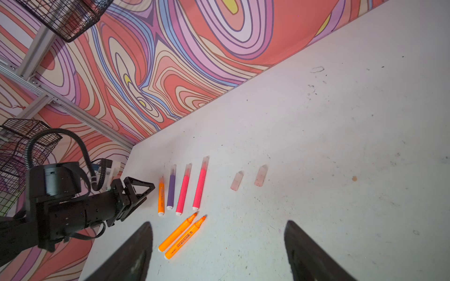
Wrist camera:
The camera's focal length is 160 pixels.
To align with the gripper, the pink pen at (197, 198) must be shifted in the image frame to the right.
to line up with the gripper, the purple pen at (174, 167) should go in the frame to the right.
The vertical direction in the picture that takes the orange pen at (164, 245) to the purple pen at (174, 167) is up.
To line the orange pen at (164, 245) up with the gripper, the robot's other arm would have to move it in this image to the right.
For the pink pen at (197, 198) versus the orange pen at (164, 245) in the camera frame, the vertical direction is up.
